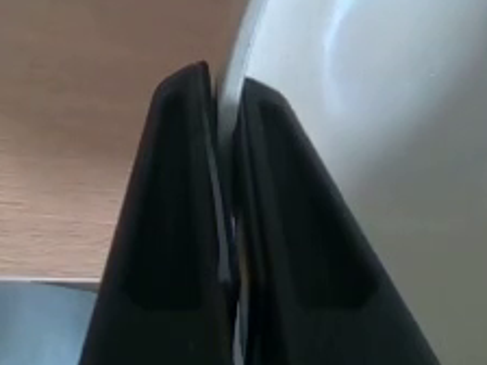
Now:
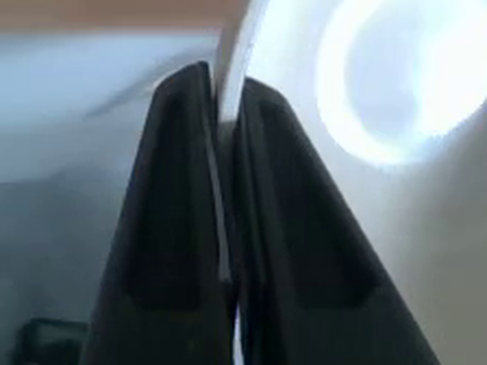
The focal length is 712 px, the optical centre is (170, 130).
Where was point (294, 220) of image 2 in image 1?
on the gripper
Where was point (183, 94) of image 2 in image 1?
on the gripper
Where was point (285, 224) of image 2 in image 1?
on the gripper
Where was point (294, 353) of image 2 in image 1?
on the gripper
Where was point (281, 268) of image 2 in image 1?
on the gripper
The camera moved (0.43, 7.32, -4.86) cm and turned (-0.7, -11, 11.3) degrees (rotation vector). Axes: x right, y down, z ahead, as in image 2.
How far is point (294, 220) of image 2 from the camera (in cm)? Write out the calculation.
Match in image 1: it moves with the camera, so can't triangulate
Estimated depth ≈ 8.6 cm
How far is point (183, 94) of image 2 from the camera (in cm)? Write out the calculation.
Match in image 1: it moves with the camera, so can't triangulate
Estimated depth ≈ 10.5 cm
